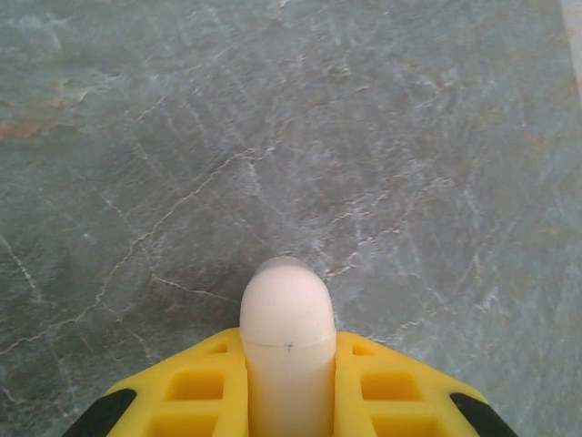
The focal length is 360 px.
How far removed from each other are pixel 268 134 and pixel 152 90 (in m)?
0.047

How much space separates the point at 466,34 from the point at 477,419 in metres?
0.301

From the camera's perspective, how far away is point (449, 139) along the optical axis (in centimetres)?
23.8

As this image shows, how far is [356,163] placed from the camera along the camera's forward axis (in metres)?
0.177

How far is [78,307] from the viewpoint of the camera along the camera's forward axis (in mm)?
99

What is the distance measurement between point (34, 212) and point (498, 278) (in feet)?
0.900

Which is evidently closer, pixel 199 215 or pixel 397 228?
pixel 199 215

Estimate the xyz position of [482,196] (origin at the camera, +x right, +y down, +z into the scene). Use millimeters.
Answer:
(141, -17, 255)

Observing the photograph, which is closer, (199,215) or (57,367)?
(57,367)

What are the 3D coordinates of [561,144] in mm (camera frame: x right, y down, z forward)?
(297, -81, 382)

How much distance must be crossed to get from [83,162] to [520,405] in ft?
0.999

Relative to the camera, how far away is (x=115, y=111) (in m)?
0.112

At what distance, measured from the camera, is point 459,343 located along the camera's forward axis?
0.212 meters

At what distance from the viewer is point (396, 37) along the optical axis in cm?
21.5

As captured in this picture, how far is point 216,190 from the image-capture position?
0.425 ft

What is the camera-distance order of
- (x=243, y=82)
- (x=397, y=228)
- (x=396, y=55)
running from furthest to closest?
(x=396, y=55) → (x=397, y=228) → (x=243, y=82)

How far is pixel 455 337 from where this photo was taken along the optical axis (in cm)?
21.1

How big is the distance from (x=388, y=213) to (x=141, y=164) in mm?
125

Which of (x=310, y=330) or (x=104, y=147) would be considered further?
(x=104, y=147)

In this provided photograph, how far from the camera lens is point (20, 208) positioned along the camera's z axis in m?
0.094

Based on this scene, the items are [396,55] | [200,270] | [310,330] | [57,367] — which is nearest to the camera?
[310,330]

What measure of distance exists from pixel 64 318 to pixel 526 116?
388 mm

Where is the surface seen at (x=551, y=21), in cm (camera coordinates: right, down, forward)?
(31.3, -23.4, 42.0)
